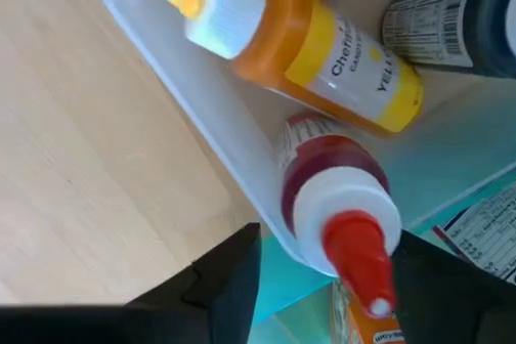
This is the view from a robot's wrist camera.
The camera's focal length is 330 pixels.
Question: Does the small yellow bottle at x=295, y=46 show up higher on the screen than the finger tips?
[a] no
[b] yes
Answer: b

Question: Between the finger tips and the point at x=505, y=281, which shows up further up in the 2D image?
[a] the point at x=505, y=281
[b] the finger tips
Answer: b

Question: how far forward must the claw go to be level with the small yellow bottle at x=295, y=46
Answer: 2.6cm.

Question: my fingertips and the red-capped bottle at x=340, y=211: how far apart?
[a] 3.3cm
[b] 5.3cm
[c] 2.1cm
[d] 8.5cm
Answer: a

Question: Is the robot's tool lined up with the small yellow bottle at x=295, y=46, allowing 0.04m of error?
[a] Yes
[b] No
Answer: b

